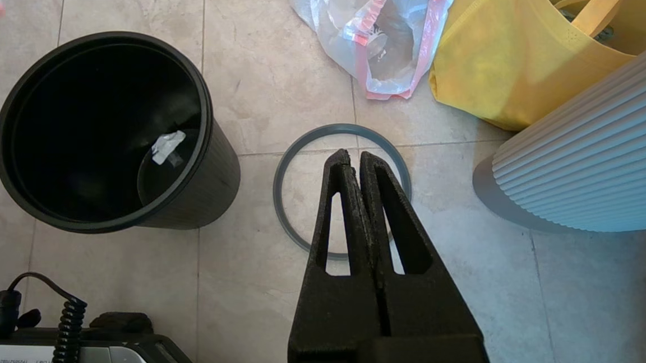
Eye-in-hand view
Question: From the camera's point of view, is point (137,300) more than 110 cm away?
Options: Yes | No
Answer: No

Question: How far is it from point (247,51) over to point (14,331)?
Options: 38.1 cm | 56.6 cm
Answer: 56.6 cm

Question: Tell me which of point (295,247) and point (582,135) is more distant from the lens.
Options: point (295,247) | point (582,135)
Answer: point (295,247)

Question: Check: point (544,349) nearer than 32 cm to camera?
Options: No | Yes
Answer: No

